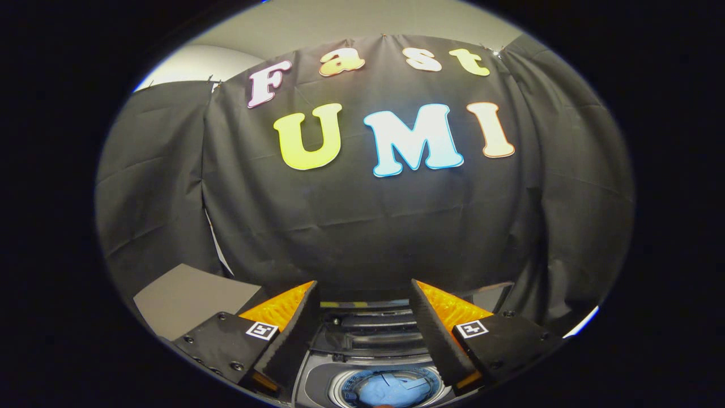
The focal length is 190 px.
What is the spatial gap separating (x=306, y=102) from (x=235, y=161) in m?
0.46

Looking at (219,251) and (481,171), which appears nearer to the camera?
(481,171)

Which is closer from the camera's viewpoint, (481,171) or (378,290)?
(481,171)

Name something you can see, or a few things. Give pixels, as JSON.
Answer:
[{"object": "blue garment", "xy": [391, 388]}, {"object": "grey panel", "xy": [187, 297]}, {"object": "raised lid", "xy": [367, 334]}, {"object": "washing machine", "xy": [339, 370]}]

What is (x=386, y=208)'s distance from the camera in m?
0.70

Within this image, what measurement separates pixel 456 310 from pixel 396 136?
689 millimetres

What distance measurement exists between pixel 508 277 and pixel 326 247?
949 mm

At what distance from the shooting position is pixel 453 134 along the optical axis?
2.021 feet

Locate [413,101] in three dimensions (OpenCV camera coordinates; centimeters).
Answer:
(18.7, -51.6, 61.3)

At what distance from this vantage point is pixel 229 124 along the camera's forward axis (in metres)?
0.66

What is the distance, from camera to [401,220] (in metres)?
0.70

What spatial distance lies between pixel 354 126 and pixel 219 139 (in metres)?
0.72

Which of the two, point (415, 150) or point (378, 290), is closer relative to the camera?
point (415, 150)

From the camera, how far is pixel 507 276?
27.96 inches

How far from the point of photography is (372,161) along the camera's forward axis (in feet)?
2.25

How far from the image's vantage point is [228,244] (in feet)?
2.41

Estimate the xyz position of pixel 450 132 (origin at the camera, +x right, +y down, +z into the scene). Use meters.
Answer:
(0.322, -0.356, 0.615)

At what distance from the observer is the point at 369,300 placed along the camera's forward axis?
0.77 meters
